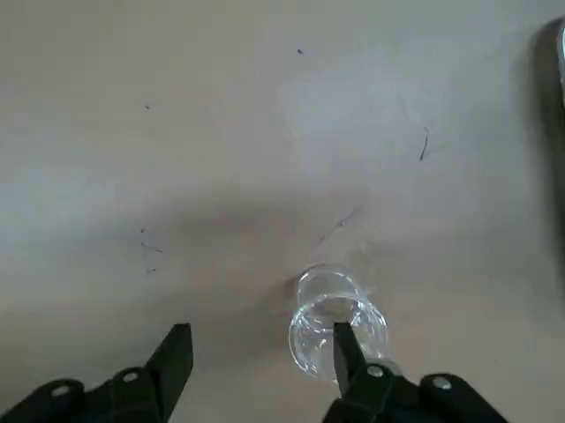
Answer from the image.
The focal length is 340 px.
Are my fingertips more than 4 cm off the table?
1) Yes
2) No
1)
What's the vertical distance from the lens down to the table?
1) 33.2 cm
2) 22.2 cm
2)
